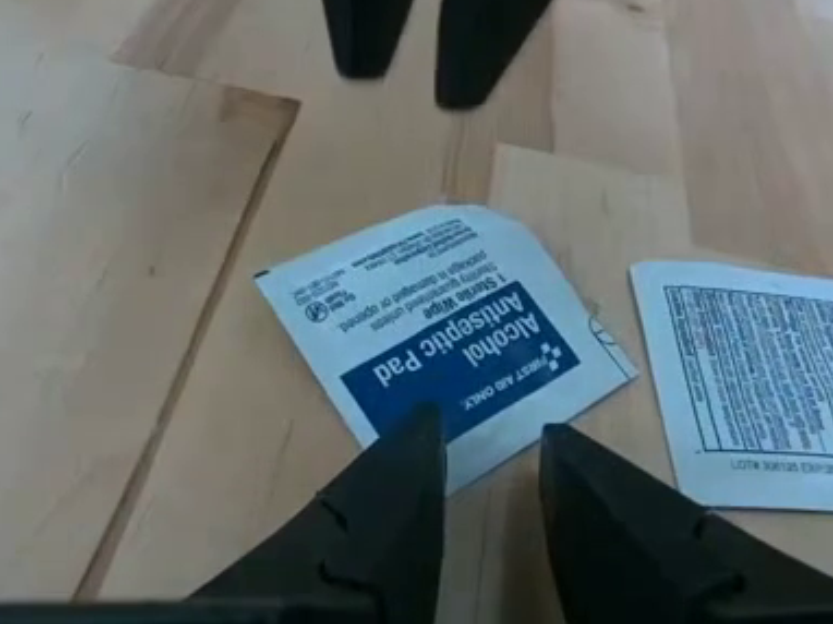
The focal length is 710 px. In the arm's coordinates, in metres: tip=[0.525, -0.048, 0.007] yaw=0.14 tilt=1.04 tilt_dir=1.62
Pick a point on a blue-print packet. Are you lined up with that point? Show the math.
Blue-print packet: at (450, 345)
Where the gripper would land if lowered vertically: (488, 451)
Offset right in the picture ≈ -0.006 m
Offset up in the picture ≈ 0.017 m
Picture right, in the arm's axes = (cos(yaw), sin(yaw)) = (cos(0.14), sin(0.14)) = (0.990, 0.140)
Picture up, in the arm's axes = (-sin(yaw), cos(yaw)) = (-0.140, 0.990)
Move = offset right × picture right + offset up × picture up = -0.006 × (0.990, 0.140) + 0.017 × (-0.140, 0.990) = (-0.008, 0.016) m
Goal = tip + move = (0.525, -0.048) + (-0.008, 0.016) = (0.517, -0.032) m
Length of the move = √((-0.008)² + 0.016²) = 0.018 m
Lined up (within 0.02 m)? 0.018 < 0.02, so yes
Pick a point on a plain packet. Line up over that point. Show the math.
Plain packet: at (786, 385)
Where the gripper would land if lowered vertically: (488, 451)
Offset right in the picture ≈ 0.051 m
Offset up in the picture ≈ 0.014 m
Picture right, in the arm's axes = (cos(yaw), sin(yaw)) = (cos(0.14), sin(0.14)) = (0.990, 0.140)
Picture up, in the arm's axes = (-sin(yaw), cos(yaw)) = (-0.140, 0.990)
Move = offset right × picture right + offset up × picture up = 0.051 × (0.990, 0.140) + 0.014 × (-0.140, 0.990) = (0.049, 0.021) m
Goal = tip + move = (0.525, -0.048) + (0.049, 0.021) = (0.574, -0.027) m
Length of the move = √(0.049² + 0.021²) = 0.053 m
Lined up before moving (within 0.02 m)? 0.053 ≥ 0.02, so no
